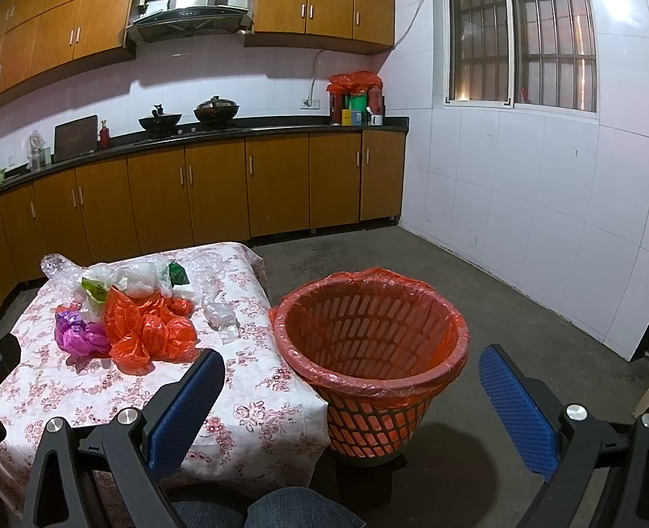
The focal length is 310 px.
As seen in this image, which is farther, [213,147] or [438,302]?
[213,147]

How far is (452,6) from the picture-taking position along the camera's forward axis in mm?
1424

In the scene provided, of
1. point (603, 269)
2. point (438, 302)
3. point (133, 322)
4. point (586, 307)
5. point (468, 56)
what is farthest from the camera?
point (468, 56)

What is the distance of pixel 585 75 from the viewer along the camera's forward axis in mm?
882

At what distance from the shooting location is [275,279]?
1.63 meters

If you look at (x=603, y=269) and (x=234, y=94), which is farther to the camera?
(x=234, y=94)

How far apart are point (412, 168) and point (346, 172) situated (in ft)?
1.61

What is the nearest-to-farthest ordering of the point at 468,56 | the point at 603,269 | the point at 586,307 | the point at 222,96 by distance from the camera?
the point at 603,269 < the point at 586,307 < the point at 468,56 < the point at 222,96

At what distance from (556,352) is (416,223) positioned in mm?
1428

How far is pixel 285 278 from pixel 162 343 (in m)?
1.29

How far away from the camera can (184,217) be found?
1.75 meters

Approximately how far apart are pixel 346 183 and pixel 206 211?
95.7 cm

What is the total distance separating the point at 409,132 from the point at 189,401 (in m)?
2.30

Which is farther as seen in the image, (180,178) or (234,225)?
(234,225)

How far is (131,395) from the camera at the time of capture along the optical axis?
0.948ft

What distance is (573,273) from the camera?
1077 millimetres

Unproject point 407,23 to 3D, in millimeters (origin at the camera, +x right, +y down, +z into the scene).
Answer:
(572, -1820, 1721)

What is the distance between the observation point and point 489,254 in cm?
158.2

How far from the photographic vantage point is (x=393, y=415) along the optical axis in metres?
0.35

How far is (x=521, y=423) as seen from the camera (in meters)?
0.07

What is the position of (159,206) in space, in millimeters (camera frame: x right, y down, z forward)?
(-1017, -343, 1661)

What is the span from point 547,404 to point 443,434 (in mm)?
826

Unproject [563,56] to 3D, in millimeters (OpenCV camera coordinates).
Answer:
(1229, -1115, 958)
